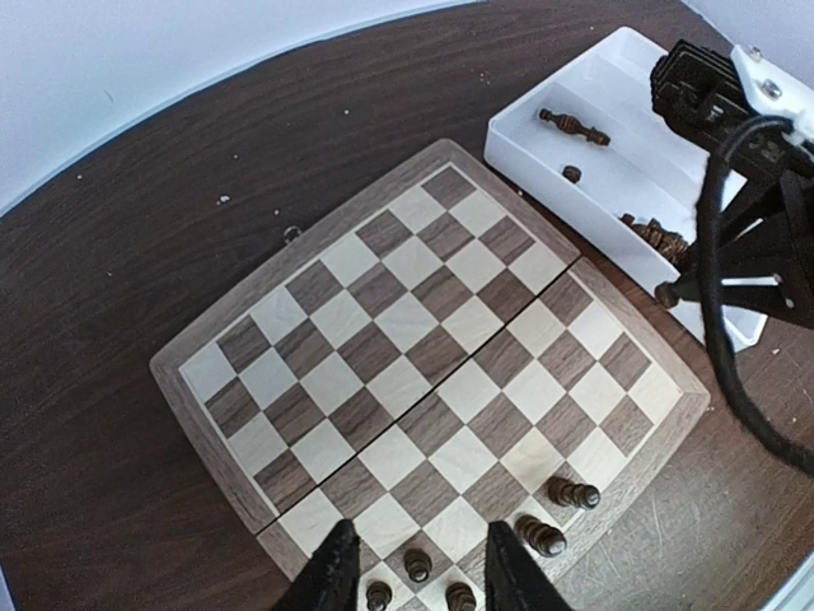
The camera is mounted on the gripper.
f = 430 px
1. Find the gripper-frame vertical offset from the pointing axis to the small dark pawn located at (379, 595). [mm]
Down by 142mm.
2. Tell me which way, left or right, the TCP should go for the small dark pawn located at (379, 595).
Left.
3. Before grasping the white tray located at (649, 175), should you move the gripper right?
Yep.
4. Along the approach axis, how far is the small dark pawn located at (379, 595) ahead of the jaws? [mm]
Around 63mm.
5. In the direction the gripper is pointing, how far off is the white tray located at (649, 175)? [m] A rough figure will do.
Around 0.30m.
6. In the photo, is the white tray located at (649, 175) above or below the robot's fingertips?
Above.
